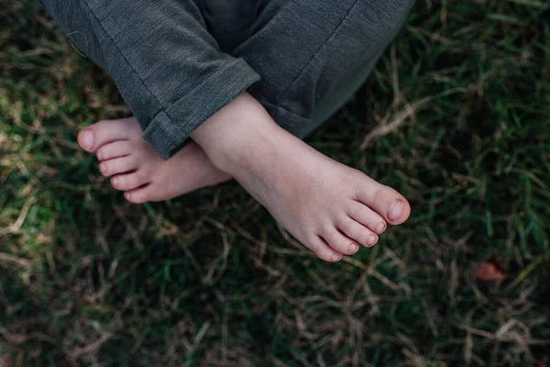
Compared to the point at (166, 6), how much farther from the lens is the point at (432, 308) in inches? It's 6.7 inches farther away.
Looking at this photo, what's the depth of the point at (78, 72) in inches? The depth is 30.6 inches.
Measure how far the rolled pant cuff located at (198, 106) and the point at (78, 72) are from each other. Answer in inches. Around 8.9 inches.
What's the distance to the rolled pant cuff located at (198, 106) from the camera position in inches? It's roughly 23.6 inches from the lens.
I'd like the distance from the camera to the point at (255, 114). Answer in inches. 24.6 inches or so.
